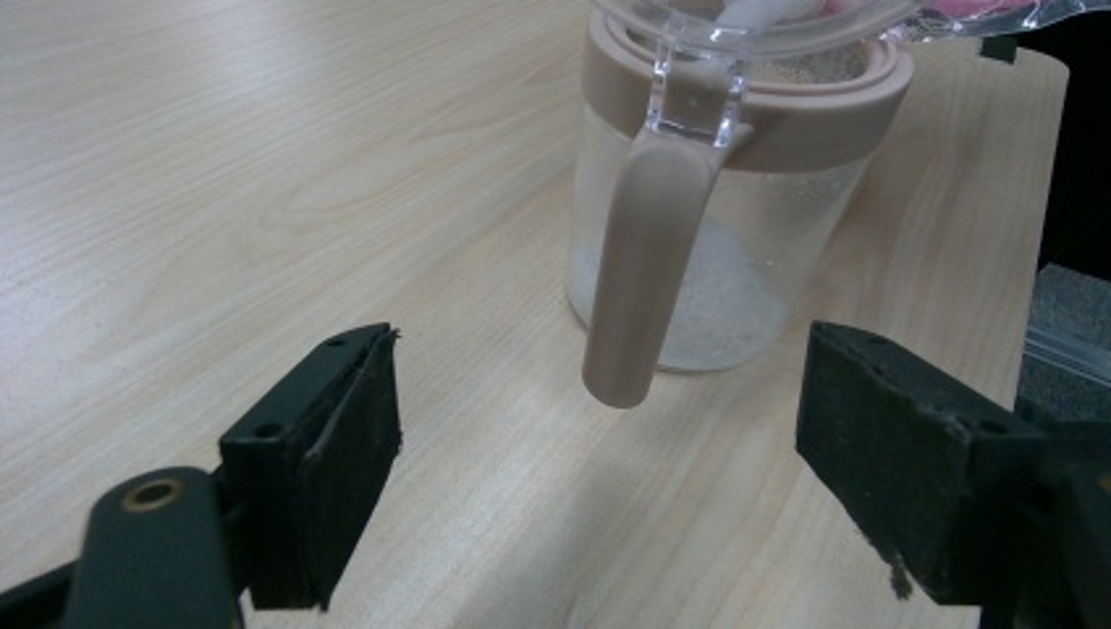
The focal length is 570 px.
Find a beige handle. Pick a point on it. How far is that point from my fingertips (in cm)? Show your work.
Where the fingertips would meet: pixel (604, 352), depth ≈ 11.4 cm
Beige handle: pixel (672, 163), depth ≈ 10.7 cm
Ahead = object depth - fingertip depth = 10.7 - 11.4 = -0.7 cm
Right of the fingertips ≈ 1.2 cm
Down from the fingertips ≈ -3.6 cm
Distance = √(ahead² + right² + down²) = √((-0.7)² + 1.2² + (-3.6)²) = 3.9 cm
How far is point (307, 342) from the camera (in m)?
0.184
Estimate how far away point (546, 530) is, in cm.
14.6
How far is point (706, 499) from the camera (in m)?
0.154
